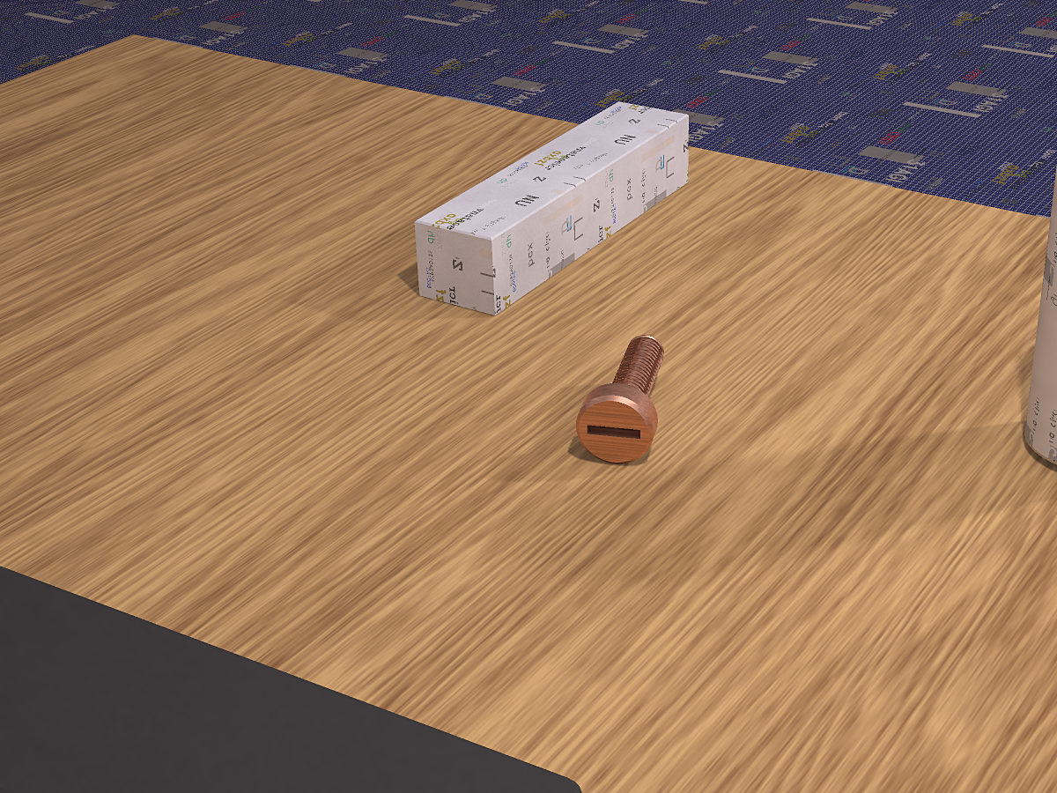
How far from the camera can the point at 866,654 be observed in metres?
0.570

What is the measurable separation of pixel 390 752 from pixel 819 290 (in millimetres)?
373

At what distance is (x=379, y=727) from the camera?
1.730ft

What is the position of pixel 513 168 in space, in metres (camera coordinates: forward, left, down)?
(0.849, 0.007, -0.110)

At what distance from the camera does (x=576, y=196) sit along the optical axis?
0.830 meters

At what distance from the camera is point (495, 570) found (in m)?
0.619

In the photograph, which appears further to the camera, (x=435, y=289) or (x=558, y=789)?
(x=435, y=289)

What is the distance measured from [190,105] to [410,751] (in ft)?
2.086

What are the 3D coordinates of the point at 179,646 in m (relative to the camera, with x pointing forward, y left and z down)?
(0.566, 0.113, 0.081)

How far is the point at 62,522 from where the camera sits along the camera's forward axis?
2.151 ft

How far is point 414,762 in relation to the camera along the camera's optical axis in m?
0.513

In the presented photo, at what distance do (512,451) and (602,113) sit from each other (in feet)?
0.931

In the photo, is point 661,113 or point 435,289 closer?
point 435,289

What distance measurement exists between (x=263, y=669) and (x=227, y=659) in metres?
0.013

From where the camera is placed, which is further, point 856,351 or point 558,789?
point 856,351

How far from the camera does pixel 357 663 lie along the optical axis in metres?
0.574

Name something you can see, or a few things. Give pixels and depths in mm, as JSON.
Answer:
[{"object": "bolt", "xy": [623, 407], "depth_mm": 664}]

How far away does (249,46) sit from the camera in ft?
11.179
